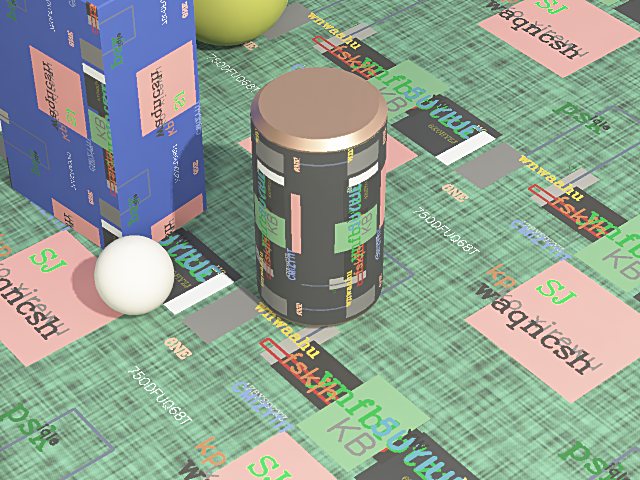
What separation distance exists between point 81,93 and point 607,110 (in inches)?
13.09

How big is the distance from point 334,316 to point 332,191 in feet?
0.27

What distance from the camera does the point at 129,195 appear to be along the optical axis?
0.86 m

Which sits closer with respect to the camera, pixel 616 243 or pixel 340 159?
pixel 340 159

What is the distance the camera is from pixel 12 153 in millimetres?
914

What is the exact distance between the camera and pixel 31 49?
0.84m

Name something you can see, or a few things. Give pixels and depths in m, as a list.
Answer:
- ball (134, 275): 0.832 m

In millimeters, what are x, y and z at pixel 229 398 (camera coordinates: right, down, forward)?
(-45, 78, 815)

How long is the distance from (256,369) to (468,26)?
0.33m

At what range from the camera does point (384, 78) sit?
101.5 centimetres

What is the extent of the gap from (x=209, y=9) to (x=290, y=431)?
0.31m

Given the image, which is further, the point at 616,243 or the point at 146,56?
the point at 616,243

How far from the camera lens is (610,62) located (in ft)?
3.37

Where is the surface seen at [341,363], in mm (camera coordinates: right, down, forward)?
(11, 62, 833)

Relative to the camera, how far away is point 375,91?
800 millimetres

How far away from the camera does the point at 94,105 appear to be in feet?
2.71

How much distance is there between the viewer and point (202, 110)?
3.253ft

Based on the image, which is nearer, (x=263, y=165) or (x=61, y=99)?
(x=263, y=165)
